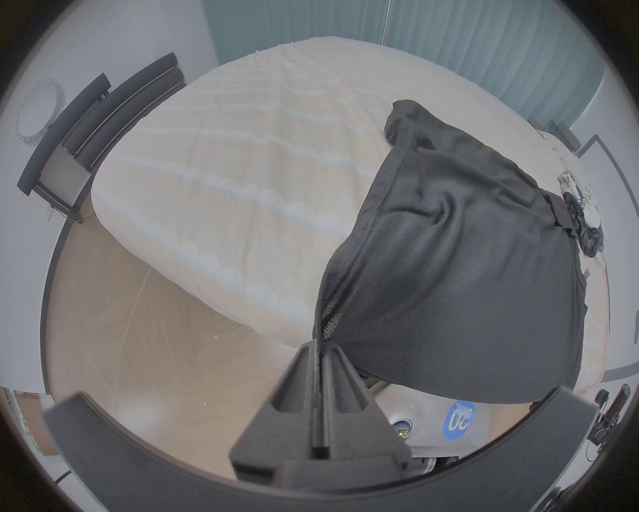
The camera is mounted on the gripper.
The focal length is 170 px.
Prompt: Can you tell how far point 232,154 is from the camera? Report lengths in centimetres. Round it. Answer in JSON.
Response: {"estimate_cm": 17}

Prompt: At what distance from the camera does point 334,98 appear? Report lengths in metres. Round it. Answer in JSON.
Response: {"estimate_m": 0.21}

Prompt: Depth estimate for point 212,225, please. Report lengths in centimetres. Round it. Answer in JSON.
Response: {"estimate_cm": 14}

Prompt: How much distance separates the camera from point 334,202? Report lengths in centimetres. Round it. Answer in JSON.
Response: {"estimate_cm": 15}

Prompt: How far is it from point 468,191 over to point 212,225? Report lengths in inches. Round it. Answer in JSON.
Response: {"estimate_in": 10}

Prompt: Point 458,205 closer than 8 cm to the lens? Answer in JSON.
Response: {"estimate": false}

